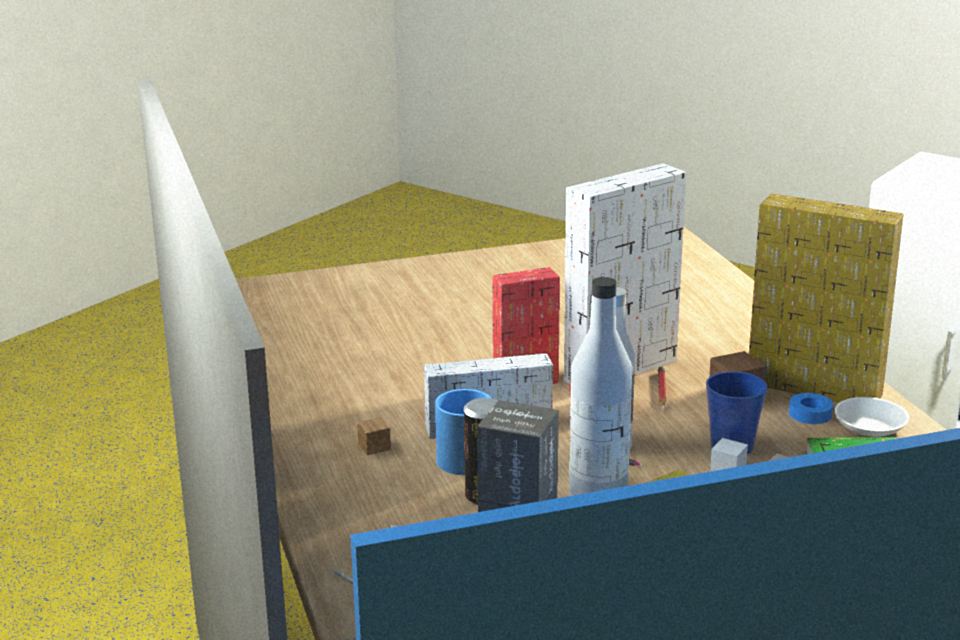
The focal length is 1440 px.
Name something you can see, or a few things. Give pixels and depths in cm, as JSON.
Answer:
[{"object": "cube", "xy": [374, 436], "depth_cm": 197.7}]

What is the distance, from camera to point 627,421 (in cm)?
181.8

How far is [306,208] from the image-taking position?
16.257ft

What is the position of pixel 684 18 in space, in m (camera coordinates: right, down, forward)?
(0.621, -0.916, 4.383)

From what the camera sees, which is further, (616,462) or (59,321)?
(59,321)

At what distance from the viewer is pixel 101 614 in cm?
287.6

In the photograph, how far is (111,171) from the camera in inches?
166.71

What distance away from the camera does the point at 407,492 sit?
189.3 cm

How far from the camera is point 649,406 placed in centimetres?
210.9

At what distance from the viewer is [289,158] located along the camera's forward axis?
4828 mm

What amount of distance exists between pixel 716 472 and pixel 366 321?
1.13 m

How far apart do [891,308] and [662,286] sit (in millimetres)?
333

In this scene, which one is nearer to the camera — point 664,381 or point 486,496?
point 486,496

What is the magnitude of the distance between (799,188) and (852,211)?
2.37 m

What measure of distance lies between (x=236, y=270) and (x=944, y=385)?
88.88 inches

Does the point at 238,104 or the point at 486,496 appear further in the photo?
the point at 238,104

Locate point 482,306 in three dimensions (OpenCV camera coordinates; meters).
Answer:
(0.004, -0.023, 2.449)

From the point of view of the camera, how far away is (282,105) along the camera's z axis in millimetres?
4740
